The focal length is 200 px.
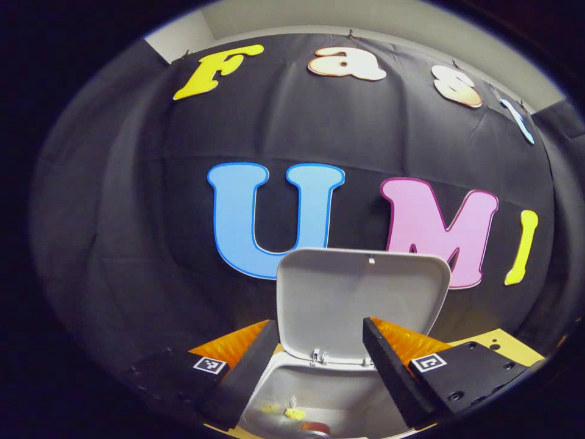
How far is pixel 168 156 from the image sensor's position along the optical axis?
497mm

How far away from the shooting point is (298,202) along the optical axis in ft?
1.397

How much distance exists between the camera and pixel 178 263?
54.5cm

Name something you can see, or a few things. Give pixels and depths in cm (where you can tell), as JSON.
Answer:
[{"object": "bin", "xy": [332, 390]}, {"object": "lid", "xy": [362, 299], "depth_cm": 17.7}, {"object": "small yellow paper scrap", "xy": [294, 414]}]

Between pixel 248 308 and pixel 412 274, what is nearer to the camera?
pixel 412 274

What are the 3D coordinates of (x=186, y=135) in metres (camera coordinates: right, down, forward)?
(-0.328, -0.283, 0.474)

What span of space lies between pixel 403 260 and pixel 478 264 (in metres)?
0.446

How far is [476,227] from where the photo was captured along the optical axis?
1.087 feet

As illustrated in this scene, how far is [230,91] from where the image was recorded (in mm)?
429

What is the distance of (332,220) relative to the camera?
0.421 m

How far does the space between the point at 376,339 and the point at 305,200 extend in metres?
0.359

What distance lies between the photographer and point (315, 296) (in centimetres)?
18.9

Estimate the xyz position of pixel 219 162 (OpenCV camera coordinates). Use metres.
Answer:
(-0.190, -0.164, 0.457)

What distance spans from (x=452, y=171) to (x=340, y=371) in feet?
1.706

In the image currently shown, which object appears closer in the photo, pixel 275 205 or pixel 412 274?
pixel 412 274

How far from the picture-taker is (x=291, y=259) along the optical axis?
0.186m

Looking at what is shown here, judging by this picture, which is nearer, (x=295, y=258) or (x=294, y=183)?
(x=295, y=258)

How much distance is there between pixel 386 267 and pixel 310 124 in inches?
15.30
